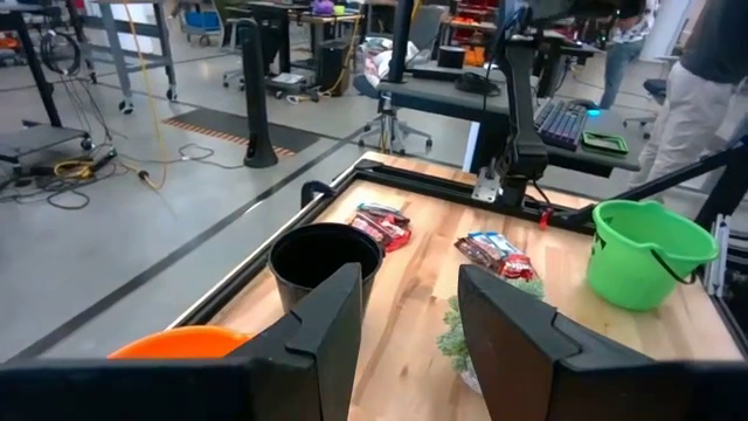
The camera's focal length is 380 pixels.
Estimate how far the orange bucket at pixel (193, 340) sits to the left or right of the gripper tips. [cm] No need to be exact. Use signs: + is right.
-18
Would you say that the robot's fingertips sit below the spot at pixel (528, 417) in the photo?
no
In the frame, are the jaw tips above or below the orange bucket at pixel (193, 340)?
above
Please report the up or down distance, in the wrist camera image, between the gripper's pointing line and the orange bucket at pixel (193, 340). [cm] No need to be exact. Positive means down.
+17
